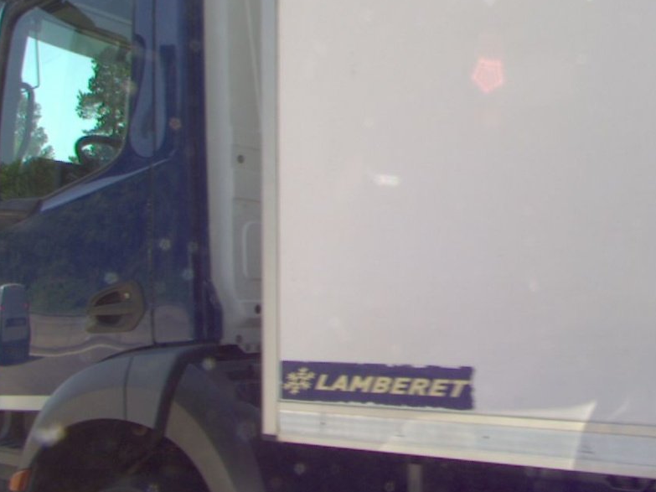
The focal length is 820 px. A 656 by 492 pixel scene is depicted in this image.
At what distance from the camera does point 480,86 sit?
66.9 inches

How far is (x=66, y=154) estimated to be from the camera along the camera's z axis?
319 centimetres

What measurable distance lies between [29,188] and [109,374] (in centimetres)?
78

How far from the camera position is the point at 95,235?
284 centimetres

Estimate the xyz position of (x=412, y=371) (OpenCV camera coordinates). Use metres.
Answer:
(0.19, 0.27, 1.82)

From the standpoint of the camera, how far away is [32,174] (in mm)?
3237

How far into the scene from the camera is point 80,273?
293cm

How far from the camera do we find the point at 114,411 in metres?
2.58

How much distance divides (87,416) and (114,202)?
0.67m

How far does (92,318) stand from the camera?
2911 mm

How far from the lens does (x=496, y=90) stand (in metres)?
1.79

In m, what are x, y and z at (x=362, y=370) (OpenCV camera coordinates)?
(0.08, 0.29, 1.96)

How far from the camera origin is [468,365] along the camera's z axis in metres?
1.70

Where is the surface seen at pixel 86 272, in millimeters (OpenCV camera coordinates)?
(-788, 94, 2912)
